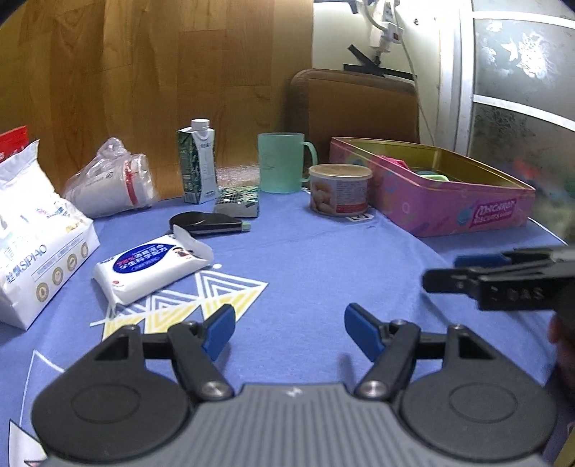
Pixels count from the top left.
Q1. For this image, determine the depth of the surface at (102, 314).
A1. roughly 16.8 cm

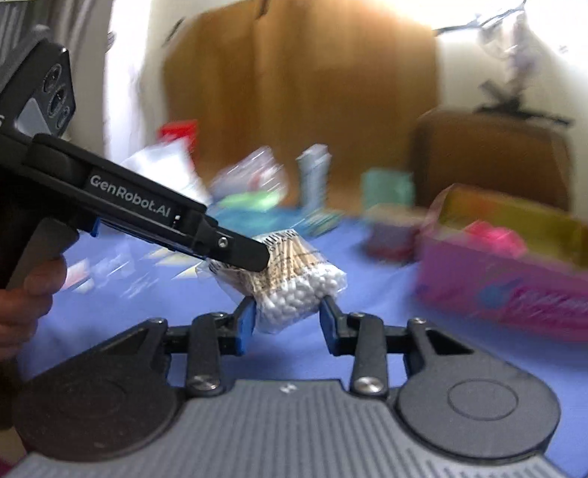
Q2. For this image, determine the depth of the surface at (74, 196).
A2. roughly 8.4 cm

